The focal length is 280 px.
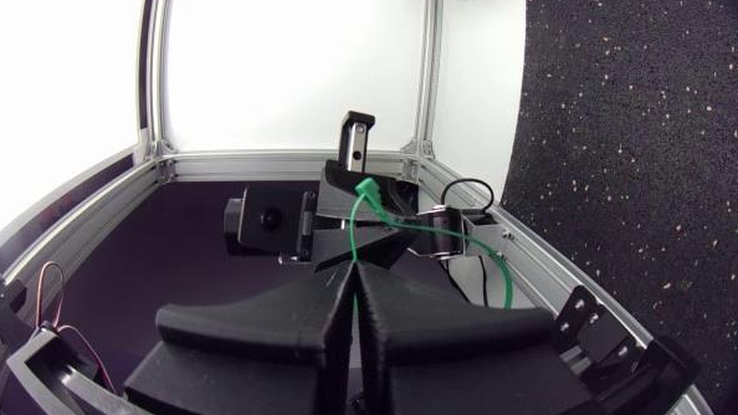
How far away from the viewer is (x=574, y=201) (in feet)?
0.992

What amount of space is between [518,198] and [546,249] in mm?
105

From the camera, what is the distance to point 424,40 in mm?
660

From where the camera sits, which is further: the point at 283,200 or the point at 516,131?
the point at 516,131

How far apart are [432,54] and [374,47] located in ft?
0.520

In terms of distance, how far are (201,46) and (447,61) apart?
64.7 cm

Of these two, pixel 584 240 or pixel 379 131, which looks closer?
pixel 584 240

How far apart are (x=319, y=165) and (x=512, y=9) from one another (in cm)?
58.5

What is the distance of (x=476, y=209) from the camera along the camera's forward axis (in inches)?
18.56

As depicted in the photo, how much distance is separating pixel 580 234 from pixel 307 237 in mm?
335

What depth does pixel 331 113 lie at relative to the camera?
2.360 ft

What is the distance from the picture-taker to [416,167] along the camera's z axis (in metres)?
0.762

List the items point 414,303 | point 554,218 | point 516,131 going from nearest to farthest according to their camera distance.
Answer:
point 414,303
point 554,218
point 516,131

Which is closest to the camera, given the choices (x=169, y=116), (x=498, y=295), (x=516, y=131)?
(x=516, y=131)

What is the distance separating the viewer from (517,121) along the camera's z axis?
404mm

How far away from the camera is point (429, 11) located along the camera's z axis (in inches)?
24.27

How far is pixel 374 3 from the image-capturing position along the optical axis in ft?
2.002

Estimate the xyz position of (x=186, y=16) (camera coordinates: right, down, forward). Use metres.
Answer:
(-0.484, -0.504, 0.507)

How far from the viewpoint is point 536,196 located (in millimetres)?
378

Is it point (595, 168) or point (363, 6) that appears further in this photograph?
point (363, 6)

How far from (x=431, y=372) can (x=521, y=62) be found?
0.501 metres

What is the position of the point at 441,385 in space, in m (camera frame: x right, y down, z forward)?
(0.011, 0.027, 0.036)

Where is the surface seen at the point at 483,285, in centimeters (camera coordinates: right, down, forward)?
(23.2, 15.8, 52.3)
